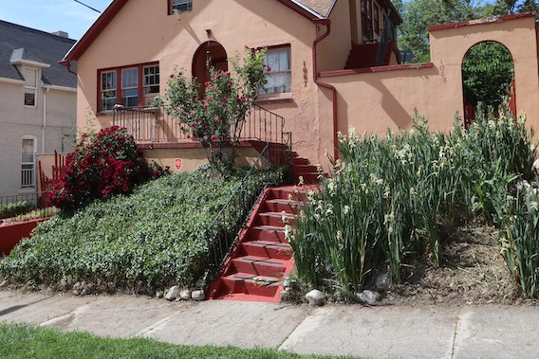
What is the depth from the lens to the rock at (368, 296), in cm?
617.2
